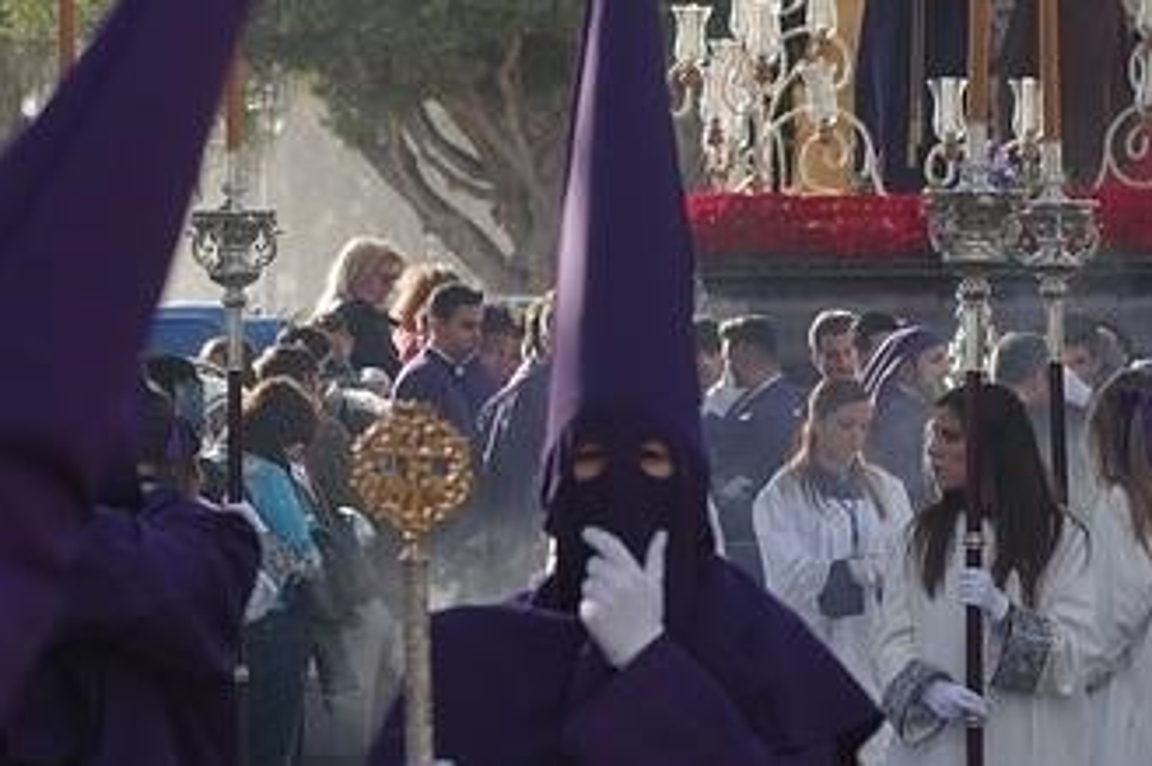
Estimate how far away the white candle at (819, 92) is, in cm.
1787.5
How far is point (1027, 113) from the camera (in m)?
13.555
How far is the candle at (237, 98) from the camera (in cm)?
1072.7
